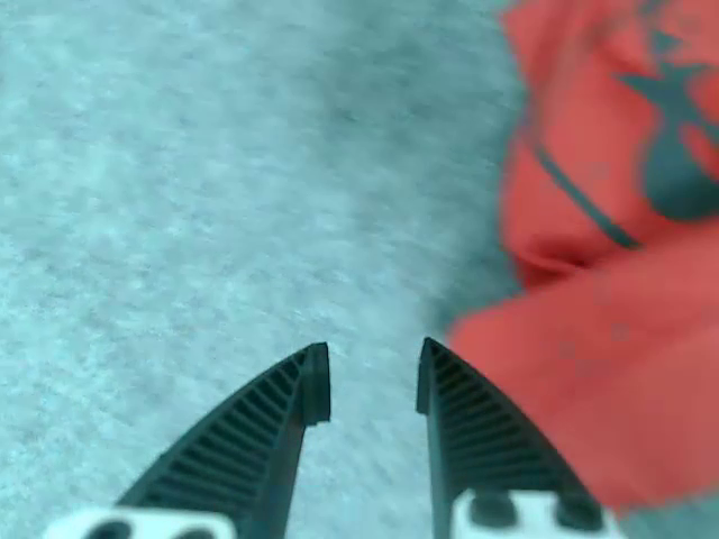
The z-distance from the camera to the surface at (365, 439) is 23.0 centimeters.
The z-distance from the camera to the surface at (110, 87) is 23.0 centimeters.
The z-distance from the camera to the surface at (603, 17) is 18.6 centimeters.
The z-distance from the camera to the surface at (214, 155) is 22.5 centimeters.
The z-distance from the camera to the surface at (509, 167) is 20.3 centimeters.
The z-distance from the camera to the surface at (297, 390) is 11.2 centimeters.
